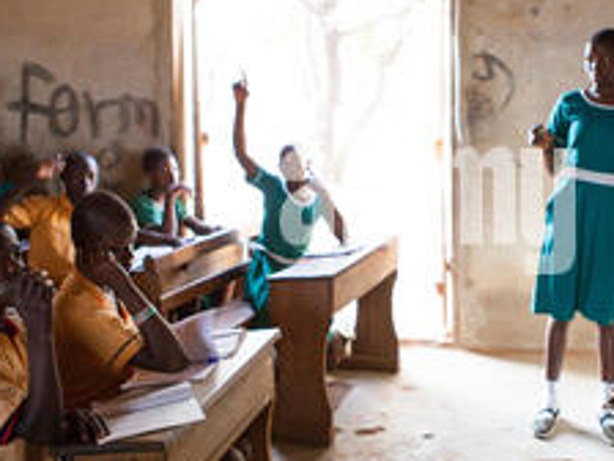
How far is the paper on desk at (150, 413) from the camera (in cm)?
220.3
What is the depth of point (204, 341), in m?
2.77
